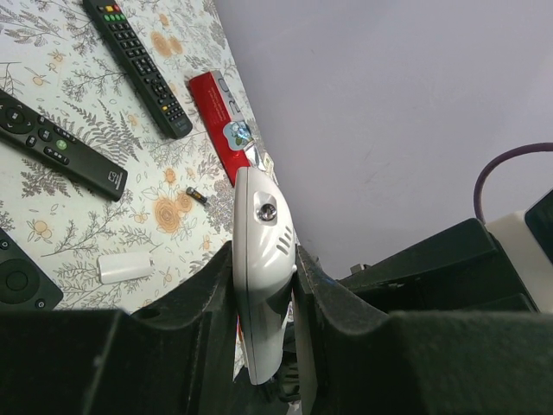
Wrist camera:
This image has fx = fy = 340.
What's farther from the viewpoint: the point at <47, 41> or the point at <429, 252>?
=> point at <47, 41>
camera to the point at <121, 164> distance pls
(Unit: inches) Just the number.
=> 14.7
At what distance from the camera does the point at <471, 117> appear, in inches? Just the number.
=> 25.0
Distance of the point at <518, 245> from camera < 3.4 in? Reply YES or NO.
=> NO
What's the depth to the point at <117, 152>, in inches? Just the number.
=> 14.7
